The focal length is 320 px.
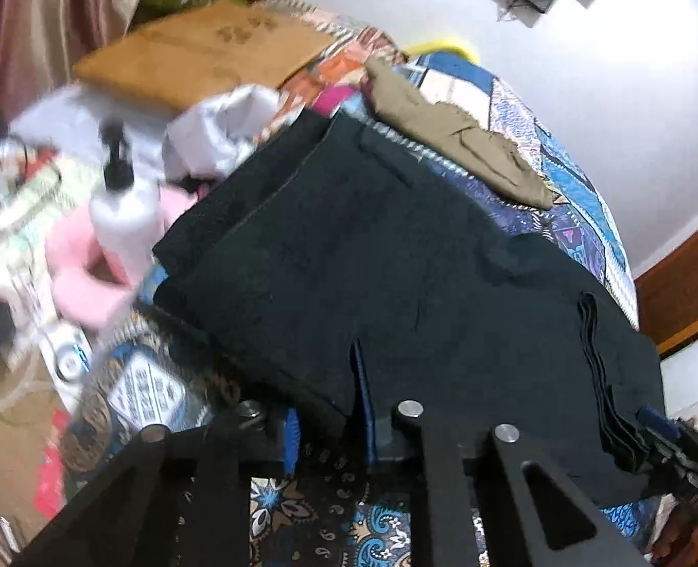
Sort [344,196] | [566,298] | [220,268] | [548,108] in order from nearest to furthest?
[220,268] < [344,196] < [566,298] < [548,108]

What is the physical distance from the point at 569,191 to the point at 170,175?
0.766m

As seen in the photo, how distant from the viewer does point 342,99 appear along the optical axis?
14.40 inches

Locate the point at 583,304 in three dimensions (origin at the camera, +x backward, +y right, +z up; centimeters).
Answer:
(-21.6, 20.1, -2.0)

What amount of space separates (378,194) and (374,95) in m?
0.284

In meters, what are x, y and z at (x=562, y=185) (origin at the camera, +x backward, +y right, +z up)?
(-0.577, 0.494, 0.215)

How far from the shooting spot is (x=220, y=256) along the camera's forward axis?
0.102m

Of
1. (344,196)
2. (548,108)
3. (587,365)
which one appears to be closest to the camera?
(344,196)

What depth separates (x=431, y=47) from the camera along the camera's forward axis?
1191 mm

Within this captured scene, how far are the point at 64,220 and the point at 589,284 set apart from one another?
21.40 inches

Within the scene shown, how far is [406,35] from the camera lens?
117.4 cm

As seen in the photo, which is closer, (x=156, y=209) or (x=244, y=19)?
(x=156, y=209)

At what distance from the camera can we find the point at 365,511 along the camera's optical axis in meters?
0.111

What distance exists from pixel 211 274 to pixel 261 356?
3.2 cm

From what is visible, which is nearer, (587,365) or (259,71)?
(587,365)

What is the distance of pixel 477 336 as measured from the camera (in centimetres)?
15.8

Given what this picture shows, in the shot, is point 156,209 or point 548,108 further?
point 548,108

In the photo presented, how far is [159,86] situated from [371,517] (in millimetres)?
492

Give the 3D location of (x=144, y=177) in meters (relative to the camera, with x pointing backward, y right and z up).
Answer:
(-0.219, -0.174, 0.090)

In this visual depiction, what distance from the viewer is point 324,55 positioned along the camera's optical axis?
2.207 feet

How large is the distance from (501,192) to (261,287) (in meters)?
0.420

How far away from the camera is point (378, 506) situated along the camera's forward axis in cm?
11.4

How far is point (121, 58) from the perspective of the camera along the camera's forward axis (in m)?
0.301
